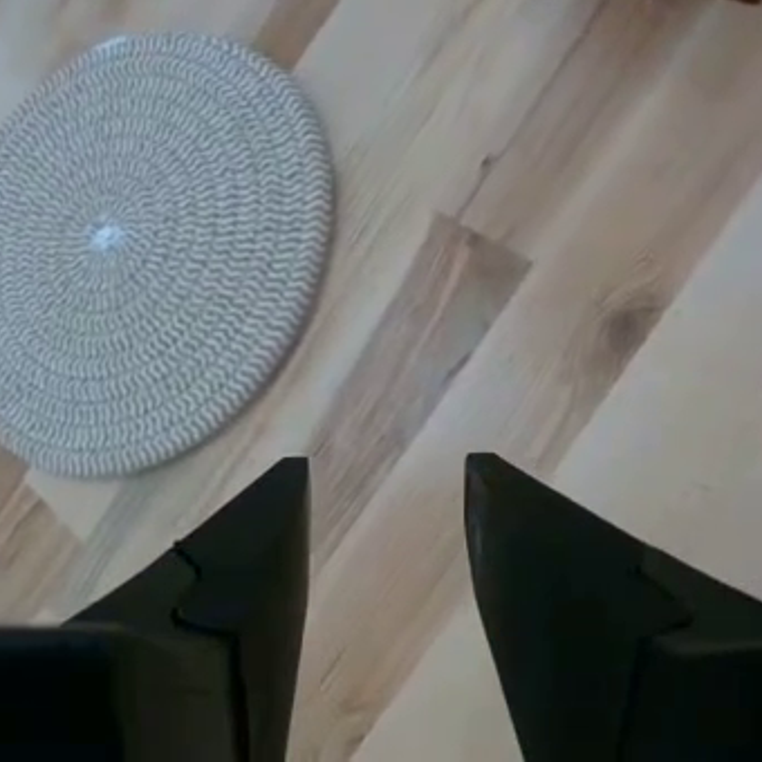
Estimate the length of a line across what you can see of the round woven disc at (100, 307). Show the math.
Physical span ≈ 19.6 cm
Endpoints: (11, 450), (258, 55)
Span in pixels = √((258 − 11)² + (450 − 55)²) = 466 px
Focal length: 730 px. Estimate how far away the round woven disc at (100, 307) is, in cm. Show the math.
Depth = focal length × physical span / span in pixels = 730 × 19.6 / 466 = 30.7 cm
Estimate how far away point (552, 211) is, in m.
0.24
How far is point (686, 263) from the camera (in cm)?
22.5
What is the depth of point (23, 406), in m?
0.31
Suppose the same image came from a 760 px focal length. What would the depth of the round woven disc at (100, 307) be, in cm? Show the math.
Depth = focal length × physical span / span in pixels = 760 × 19.6 / 466 = 32.0 cm
